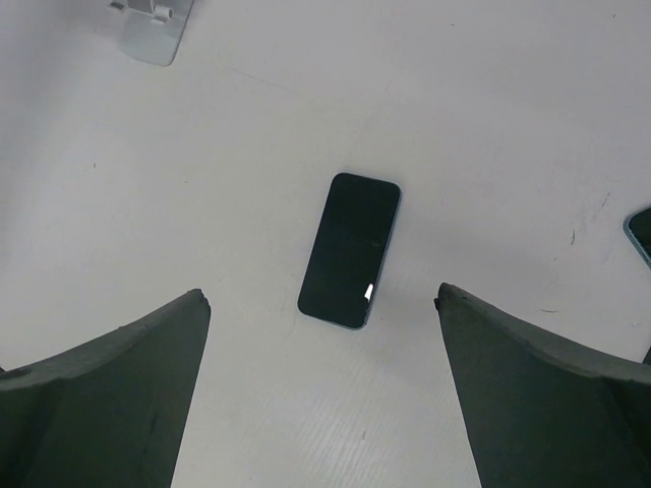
**Tell me the distance between the camera and the phone seen at (353, 234).
(A) 386 mm
(B) 215 mm**
(A)

**How long is the phone seen at (353, 234) from one end to the other?
(A) 209 mm
(B) 144 mm
(C) 99 mm**
(B)

**In this image, is the phone seen at (353, 234) narrower than 100 mm?
(A) Yes
(B) No**
(A)

